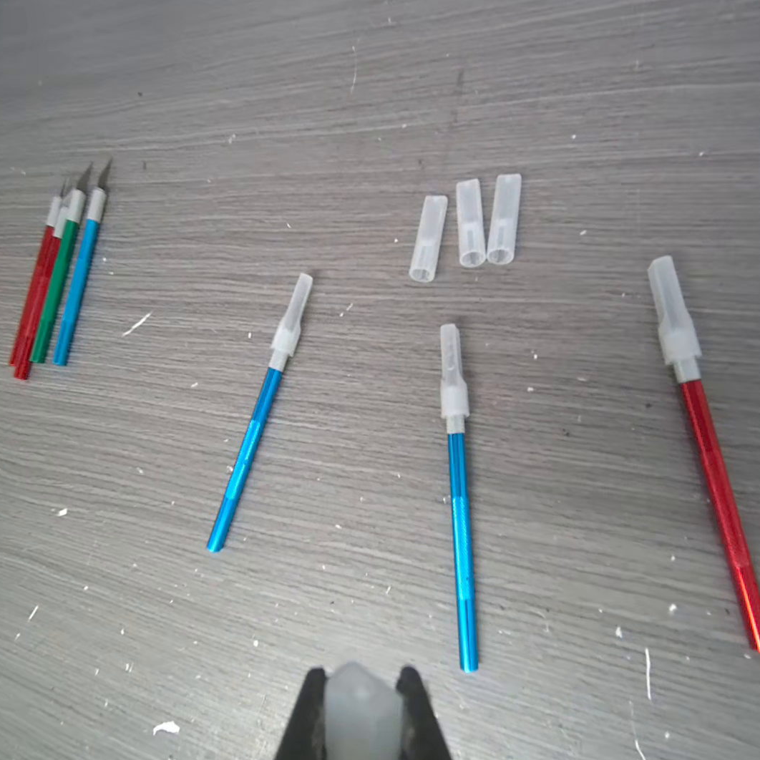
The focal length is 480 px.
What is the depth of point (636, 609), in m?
0.190
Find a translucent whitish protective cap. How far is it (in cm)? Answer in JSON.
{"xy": [432, 210], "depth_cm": 24.5}
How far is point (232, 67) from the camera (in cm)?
31.9
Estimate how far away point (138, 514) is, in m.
0.281
